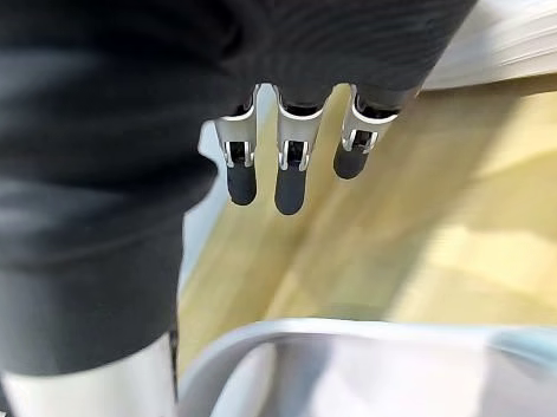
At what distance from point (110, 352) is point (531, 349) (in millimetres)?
101

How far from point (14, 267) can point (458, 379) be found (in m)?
0.129

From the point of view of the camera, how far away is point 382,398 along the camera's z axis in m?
0.134

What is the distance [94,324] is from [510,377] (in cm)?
11.5

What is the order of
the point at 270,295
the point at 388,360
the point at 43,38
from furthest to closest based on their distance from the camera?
the point at 270,295 > the point at 388,360 > the point at 43,38

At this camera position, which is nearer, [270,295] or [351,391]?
[351,391]

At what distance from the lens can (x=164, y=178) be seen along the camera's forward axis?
0.052 m

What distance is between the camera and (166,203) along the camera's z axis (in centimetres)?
5.1

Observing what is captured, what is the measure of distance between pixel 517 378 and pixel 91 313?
0.116 metres

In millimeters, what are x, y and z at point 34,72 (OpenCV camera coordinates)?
(-27, -15, 38)

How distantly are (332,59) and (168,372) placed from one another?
0.216ft

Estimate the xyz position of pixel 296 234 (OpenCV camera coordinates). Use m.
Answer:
(0.013, 0.020, 0.280)

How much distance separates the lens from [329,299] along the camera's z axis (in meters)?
0.201

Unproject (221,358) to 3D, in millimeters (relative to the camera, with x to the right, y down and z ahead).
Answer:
(-27, 72, 168)

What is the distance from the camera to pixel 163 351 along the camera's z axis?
61mm

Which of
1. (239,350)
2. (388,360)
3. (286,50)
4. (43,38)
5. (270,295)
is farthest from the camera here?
(270,295)

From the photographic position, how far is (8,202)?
0.138 ft

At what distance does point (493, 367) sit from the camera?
0.111m

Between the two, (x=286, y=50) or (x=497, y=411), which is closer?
(x=286, y=50)

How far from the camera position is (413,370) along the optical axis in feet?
0.418

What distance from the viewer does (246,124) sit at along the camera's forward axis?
11.7 centimetres

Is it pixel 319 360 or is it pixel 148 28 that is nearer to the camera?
pixel 148 28
